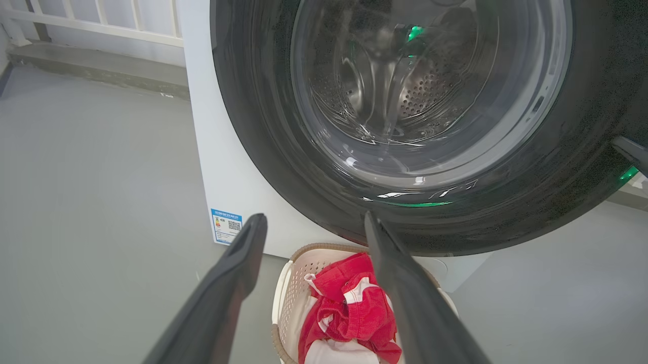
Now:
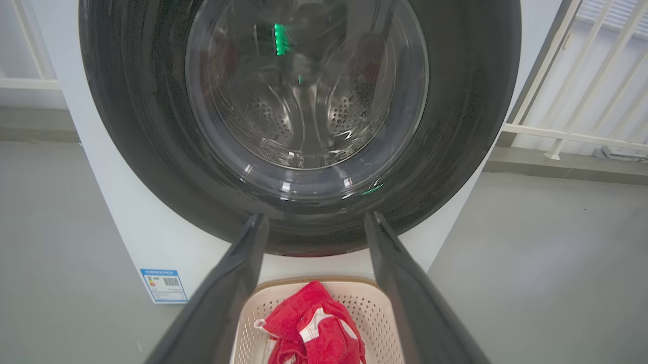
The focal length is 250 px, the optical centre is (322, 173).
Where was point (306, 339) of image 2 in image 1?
[349, 301]
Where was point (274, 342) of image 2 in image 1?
[315, 299]
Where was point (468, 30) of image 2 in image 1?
[590, 25]
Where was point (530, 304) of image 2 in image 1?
[573, 329]
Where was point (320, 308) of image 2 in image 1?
[366, 277]
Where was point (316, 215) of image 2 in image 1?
[380, 190]
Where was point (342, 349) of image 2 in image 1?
[383, 318]
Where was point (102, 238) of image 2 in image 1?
[175, 179]
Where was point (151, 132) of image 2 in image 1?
[253, 87]
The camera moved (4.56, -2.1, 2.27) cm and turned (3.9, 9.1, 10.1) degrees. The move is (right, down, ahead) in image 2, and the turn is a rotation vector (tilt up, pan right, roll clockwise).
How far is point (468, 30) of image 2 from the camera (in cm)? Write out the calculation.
Match in image 1: (590, 25)
Lens distortion: too large to triangulate
Depth ≈ 25.6 cm
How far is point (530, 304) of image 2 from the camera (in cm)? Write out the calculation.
Match in image 1: (573, 329)
Lens distortion: too large to triangulate
Depth ≈ 62.8 cm
